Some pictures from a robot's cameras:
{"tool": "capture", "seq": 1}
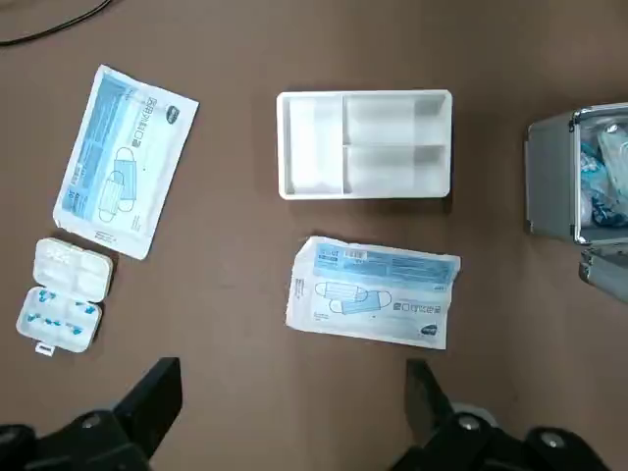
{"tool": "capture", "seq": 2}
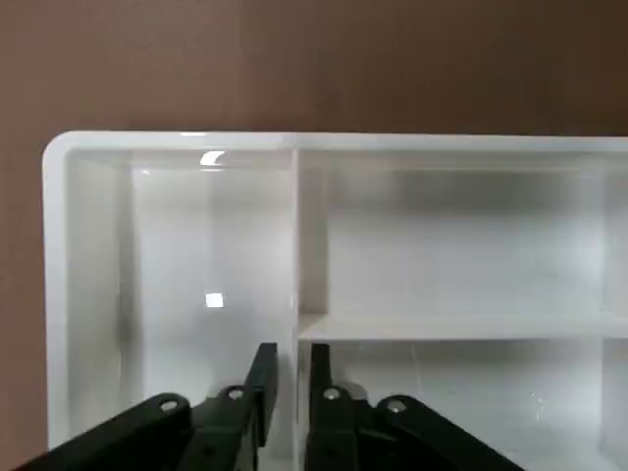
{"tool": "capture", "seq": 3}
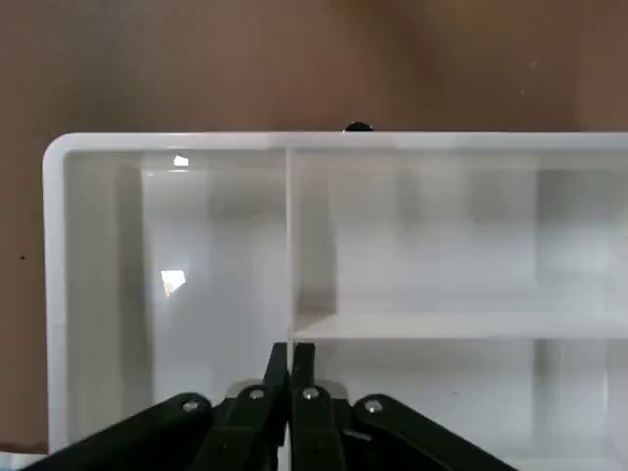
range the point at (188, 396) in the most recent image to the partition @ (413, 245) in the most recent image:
10.8 cm
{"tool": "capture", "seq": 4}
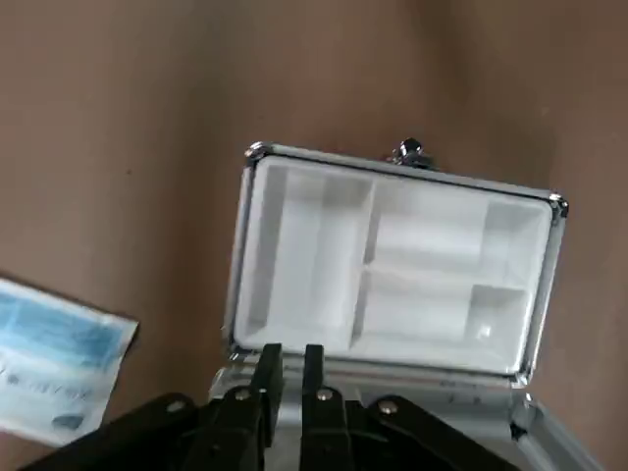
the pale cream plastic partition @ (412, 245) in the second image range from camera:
16.8 cm
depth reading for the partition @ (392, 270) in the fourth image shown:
32.1 cm
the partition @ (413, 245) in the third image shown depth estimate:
16.8 cm
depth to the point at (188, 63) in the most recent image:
36.3 cm
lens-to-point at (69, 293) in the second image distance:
13.6 cm
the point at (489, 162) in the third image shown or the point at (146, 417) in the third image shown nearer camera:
the point at (146, 417) in the third image shown
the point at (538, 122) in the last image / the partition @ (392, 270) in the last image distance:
24.8 cm
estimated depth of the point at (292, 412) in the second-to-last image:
10.1 cm
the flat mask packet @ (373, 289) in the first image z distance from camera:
56.0 cm
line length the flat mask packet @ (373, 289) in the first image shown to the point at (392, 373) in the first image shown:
14.2 cm
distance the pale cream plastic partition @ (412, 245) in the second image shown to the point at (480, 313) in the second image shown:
4.3 cm
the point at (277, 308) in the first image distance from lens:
57.9 cm
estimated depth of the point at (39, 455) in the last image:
38.7 cm
